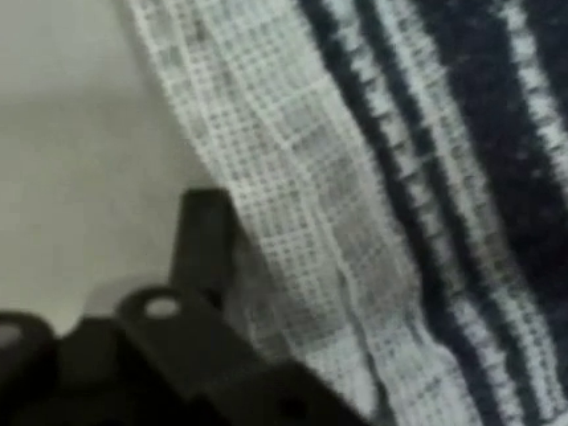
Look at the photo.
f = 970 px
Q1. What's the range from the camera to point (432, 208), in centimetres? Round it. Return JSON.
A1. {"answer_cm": 16}

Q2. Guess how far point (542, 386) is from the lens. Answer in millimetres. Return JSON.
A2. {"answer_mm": 185}

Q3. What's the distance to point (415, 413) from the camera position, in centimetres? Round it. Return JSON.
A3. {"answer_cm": 18}

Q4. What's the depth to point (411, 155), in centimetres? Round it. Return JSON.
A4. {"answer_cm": 16}

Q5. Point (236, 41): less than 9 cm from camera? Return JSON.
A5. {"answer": false}

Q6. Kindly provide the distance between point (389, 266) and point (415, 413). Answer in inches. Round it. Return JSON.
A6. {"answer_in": 1}

